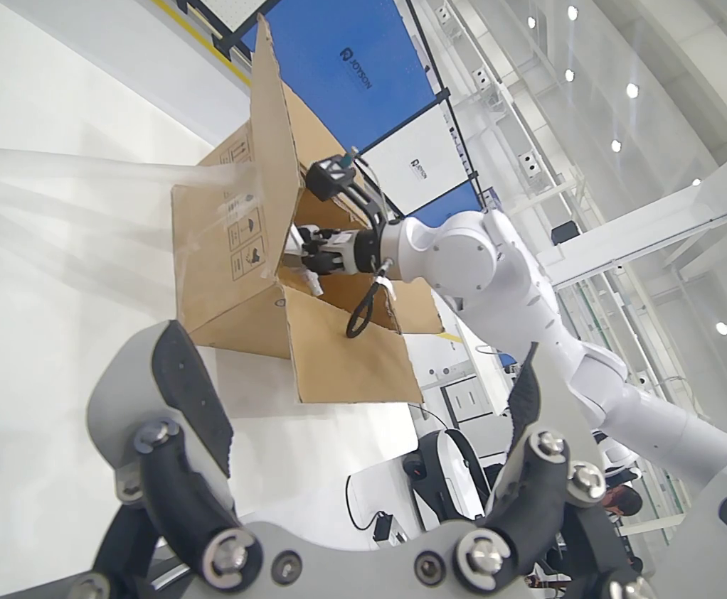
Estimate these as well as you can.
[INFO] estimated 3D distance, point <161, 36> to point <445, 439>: 2.70 metres
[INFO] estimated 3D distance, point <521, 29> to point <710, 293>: 7.73 metres
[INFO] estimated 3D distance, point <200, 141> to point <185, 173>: 0.11 metres
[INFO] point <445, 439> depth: 2.03 metres
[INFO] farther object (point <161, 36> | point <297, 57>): Point <297, 57>
